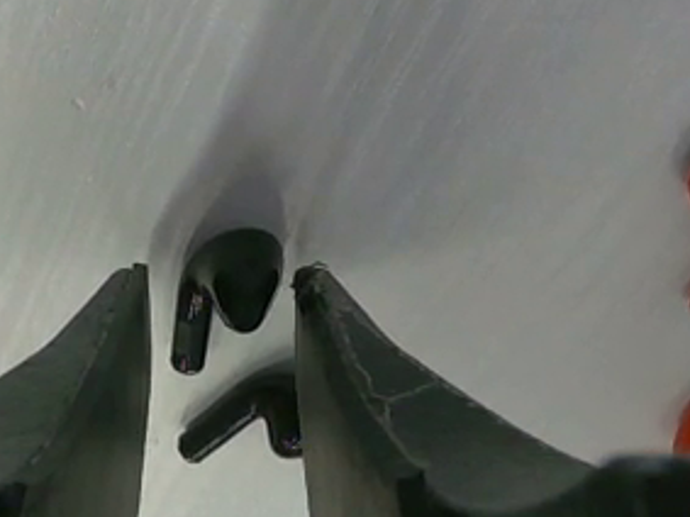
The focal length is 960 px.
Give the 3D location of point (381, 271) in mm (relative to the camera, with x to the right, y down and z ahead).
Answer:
(6, 2, 156)

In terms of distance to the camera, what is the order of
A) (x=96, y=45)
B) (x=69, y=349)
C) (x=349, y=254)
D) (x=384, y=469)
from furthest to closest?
(x=349, y=254), (x=96, y=45), (x=69, y=349), (x=384, y=469)

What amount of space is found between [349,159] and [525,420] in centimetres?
6.1

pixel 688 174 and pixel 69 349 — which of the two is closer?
pixel 69 349

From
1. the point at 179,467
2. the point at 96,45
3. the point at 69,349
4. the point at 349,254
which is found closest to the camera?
the point at 69,349

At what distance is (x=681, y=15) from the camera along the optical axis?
133mm

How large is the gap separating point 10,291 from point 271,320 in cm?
4.4

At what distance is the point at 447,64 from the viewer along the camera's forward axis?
136 mm

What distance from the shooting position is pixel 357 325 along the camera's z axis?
11.8cm

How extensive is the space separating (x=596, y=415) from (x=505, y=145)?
0.06m

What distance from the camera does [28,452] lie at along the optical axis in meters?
0.08

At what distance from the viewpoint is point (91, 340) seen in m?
0.11

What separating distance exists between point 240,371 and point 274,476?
0.03m

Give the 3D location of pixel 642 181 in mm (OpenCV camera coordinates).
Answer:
(44, -12, 147)

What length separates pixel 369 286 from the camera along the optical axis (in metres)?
0.16

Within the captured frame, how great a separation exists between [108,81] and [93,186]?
1.8cm

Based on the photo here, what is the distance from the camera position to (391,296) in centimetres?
15.8

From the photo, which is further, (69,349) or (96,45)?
(96,45)

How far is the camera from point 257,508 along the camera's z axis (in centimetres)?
18.7

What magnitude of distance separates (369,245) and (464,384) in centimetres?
3.3

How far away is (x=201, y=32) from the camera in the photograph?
13.2cm

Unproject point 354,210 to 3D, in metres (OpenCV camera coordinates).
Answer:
(0.001, -0.008, 0.149)

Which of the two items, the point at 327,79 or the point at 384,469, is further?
the point at 327,79
